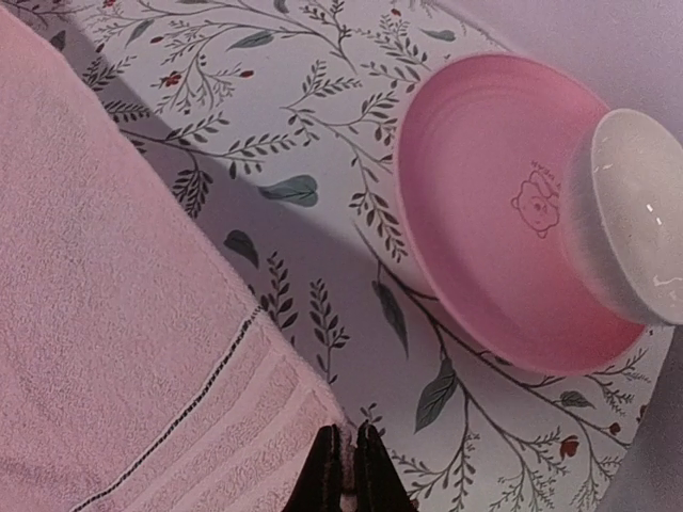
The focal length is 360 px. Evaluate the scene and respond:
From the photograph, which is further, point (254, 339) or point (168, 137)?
point (168, 137)

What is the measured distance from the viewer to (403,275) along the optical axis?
18.2 cm

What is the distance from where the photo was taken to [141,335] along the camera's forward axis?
0.152m

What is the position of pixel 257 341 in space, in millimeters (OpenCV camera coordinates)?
(-39, 41, 161)

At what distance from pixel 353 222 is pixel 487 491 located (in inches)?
6.48

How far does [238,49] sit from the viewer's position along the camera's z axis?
8.21 inches

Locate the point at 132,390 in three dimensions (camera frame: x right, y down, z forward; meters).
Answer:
(-0.101, 0.066, 0.147)

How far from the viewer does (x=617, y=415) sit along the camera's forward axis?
0.173 m

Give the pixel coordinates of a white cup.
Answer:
(640,213)

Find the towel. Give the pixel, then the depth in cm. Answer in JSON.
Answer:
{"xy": [107, 320], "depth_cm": 15.2}

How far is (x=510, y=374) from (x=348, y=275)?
0.103 meters

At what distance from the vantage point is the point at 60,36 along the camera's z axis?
0.204 metres

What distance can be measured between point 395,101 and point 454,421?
18.5 centimetres

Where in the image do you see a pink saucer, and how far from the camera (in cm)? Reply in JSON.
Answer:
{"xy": [491, 213], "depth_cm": 19.0}

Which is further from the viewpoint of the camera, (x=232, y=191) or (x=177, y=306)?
(x=232, y=191)

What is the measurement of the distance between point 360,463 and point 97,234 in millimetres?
166

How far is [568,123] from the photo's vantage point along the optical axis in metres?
0.205

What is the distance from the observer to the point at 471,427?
0.544 feet

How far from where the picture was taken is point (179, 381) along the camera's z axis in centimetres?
15.1
